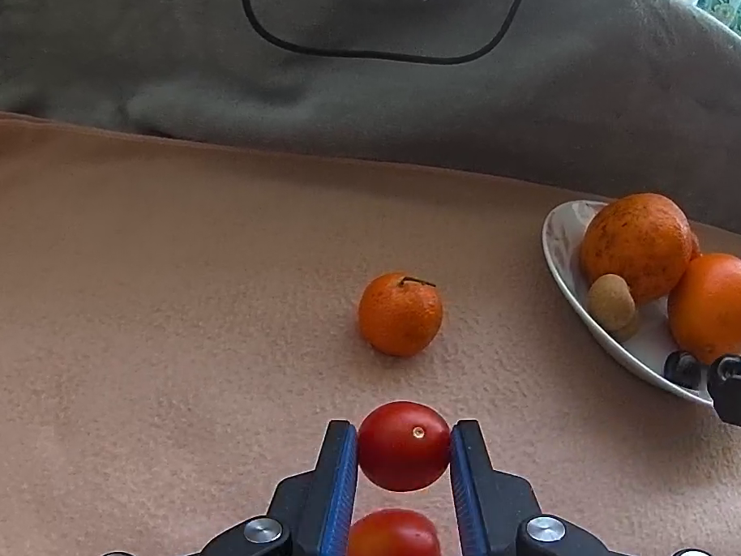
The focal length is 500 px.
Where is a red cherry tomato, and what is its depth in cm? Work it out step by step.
Location: (403, 446)
Edges: (404, 401), (404, 492)
Apparent size = 492 - 401 = 91 px
Physical size ≈ 2.3 cm
Distance = focal length * physical size / apparent size = 500 * 2.3 / 91 = 12.6 cm
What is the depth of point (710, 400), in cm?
20.9
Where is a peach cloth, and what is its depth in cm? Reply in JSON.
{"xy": [88, 296], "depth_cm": 19.1}
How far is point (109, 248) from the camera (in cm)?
21.4
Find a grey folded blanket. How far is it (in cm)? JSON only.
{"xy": [331, 12], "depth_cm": 23.7}
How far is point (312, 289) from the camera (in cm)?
23.5
